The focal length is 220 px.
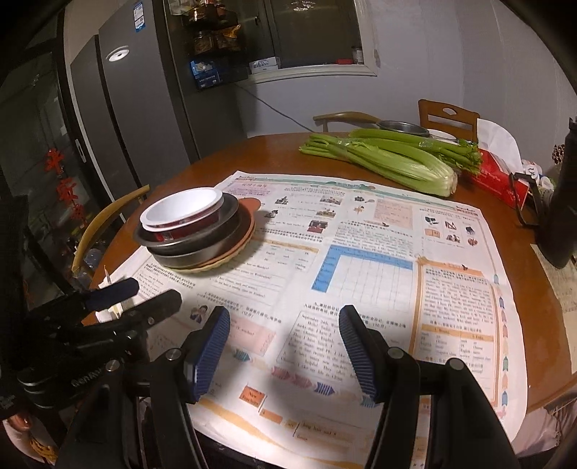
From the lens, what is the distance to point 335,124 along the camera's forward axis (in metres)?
1.249

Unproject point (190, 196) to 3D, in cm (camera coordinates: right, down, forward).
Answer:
(-13.0, -7.6, 27.3)

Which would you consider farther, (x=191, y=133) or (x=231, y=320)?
(x=191, y=133)

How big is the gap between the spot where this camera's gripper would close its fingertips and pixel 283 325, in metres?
0.085

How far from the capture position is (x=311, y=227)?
311 mm

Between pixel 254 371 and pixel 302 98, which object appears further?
pixel 302 98

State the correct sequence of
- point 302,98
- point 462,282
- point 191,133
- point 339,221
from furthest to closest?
point 302,98 → point 191,133 → point 339,221 → point 462,282

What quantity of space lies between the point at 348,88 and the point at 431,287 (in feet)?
4.504

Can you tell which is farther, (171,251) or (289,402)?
(171,251)

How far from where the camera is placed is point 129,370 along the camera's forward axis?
64mm

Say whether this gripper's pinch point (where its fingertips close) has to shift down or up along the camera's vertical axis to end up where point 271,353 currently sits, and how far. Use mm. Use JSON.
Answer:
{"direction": "down", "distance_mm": 56}

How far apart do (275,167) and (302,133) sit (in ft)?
1.139

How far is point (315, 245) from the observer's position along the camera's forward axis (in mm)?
281

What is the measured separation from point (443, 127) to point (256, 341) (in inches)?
53.77

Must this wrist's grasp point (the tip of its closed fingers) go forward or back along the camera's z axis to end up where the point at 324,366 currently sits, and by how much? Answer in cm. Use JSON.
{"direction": "forward", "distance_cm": 4.2}

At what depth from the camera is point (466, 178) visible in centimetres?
38.1

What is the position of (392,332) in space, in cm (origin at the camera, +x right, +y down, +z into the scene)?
(10.1, 7.6, 18.2)

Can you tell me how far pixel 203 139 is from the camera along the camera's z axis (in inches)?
39.32

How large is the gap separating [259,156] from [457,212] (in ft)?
1.698

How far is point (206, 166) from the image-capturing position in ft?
1.987

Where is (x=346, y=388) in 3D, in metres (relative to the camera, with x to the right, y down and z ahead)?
(0.049, 0.113, 0.154)

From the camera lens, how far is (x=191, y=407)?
0.152 m

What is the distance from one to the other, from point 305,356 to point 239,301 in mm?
94

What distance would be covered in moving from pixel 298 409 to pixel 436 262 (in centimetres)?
22.9

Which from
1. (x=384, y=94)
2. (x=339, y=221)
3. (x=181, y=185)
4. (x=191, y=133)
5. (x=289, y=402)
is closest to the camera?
(x=289, y=402)

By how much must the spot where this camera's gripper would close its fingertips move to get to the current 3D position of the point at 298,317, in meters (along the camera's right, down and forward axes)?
(0.011, 0.028, 0.082)

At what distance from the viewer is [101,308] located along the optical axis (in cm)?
14.1
